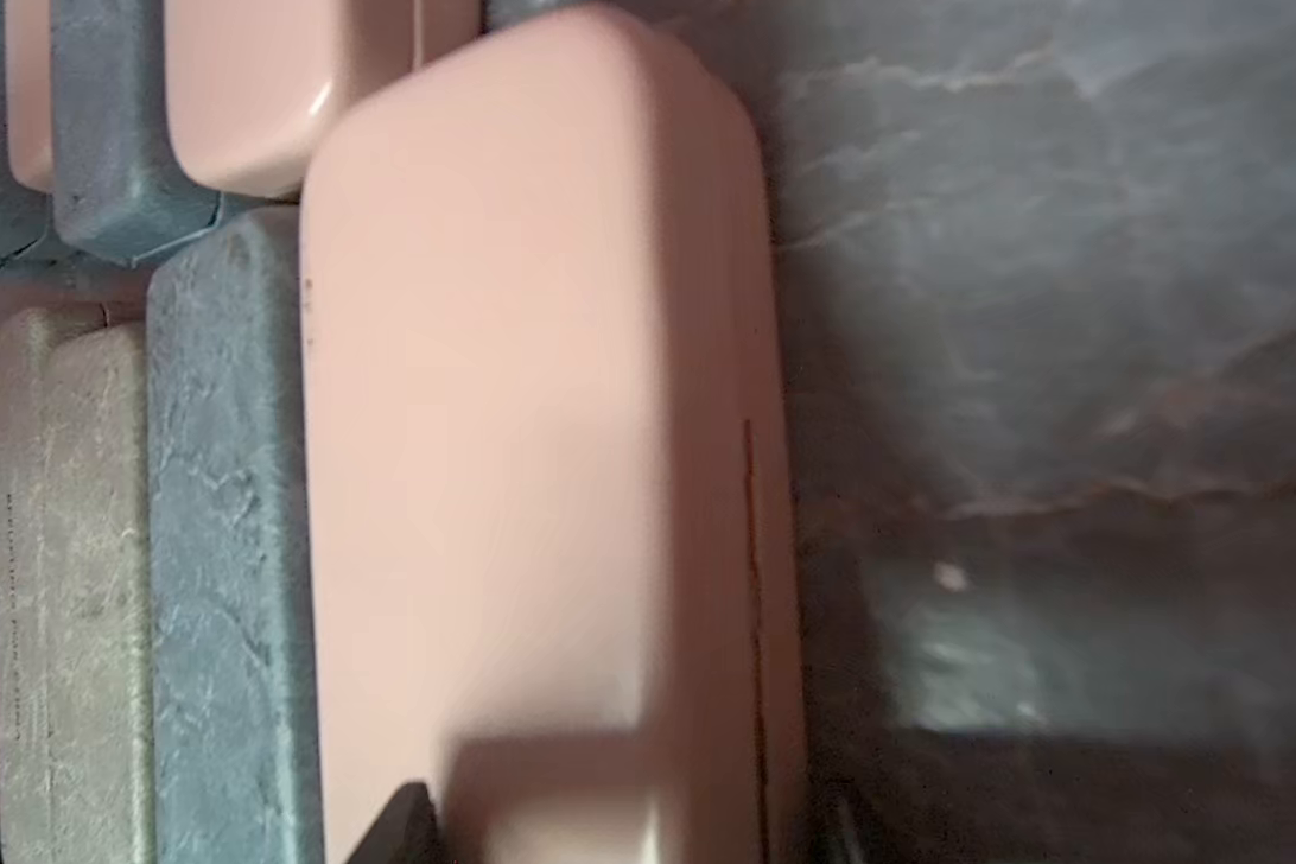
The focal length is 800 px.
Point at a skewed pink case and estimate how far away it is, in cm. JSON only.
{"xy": [552, 516], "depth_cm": 8.4}
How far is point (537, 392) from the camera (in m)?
0.086
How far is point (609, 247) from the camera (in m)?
0.081
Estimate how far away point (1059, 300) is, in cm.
8.0
